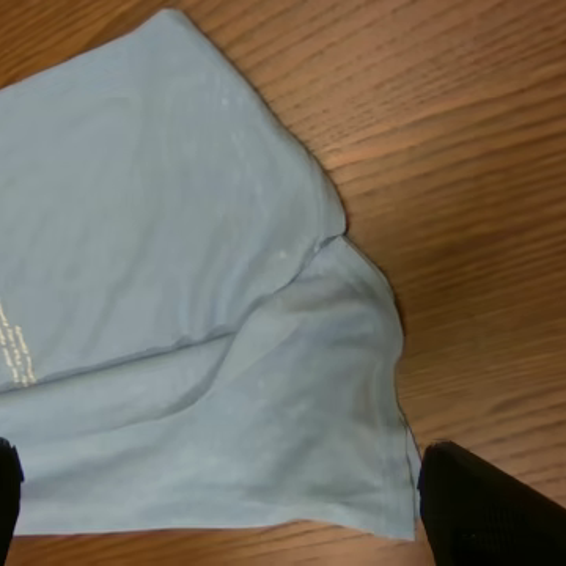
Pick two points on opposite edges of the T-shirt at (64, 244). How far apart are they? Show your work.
Actual size ≈ 34.2 cm
Edge pixels: (61, 65), (70, 534)
Apparent size = sqrt((70 - 61)^2 + (534 - 65)^2) = 469 px
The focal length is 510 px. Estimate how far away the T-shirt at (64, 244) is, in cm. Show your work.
Distance = focal length * actual size / apparent size = 510 * 34.2 / 469 = 37.2 cm
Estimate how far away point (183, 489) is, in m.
0.356
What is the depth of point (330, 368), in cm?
30.8
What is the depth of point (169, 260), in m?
0.327
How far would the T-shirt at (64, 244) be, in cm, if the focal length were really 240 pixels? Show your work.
Distance = focal length * actual size / apparent size = 240 * 34.2 / 469 = 17.5 cm
